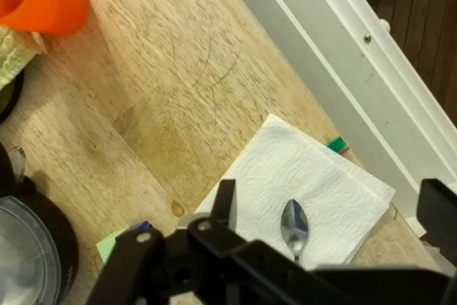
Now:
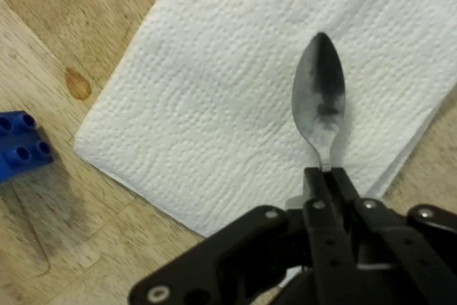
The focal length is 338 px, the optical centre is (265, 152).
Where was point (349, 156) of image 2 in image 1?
[319, 257]
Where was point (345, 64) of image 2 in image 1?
[318, 210]
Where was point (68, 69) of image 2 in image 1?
[173, 200]
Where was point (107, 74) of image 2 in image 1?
[194, 205]
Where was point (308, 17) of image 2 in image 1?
[299, 187]
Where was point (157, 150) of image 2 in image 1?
hidden
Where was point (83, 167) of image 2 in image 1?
hidden
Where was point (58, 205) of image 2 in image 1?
hidden
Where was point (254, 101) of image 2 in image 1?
[270, 224]
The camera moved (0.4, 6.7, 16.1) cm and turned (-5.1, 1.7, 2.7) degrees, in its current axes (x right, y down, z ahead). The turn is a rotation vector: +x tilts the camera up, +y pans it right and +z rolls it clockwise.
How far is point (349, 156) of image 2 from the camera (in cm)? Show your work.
In image 1: (319, 257)
Lens distortion: small
With the camera's turn undone = (319, 257) rotated by (5.1, -1.7, -2.7) degrees = (312, 222)
Parallax in y = 222 - 156 = 66 px
Pixels from centre = 222 - 152 = 70 px
Depth = (focal length · move down - pixels from centre · move ahead) / parallax = (338 · 6.7 - 70 · 16.1) / 66 = (2264.6 - 1127) / 66 = 1137.6 / 66 = 17.2 cm
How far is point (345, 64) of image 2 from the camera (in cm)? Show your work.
In image 1: (318, 210)
Lens distortion: small
With the camera's turn undone = (318, 210) rotated by (5.1, -1.7, -2.7) degrees = (309, 177)
Parallax in y = 177 - 64 = 113 px
Pixels from centre = 177 - 152 = 25 px
Depth = (focal length · move down - pixels from centre · move ahead) / parallax = (338 · 6.7 - 25 · 16.1) / 113 = (2264.6 - 402.5) / 113 = 1862.1 / 113 = 16.5 cm
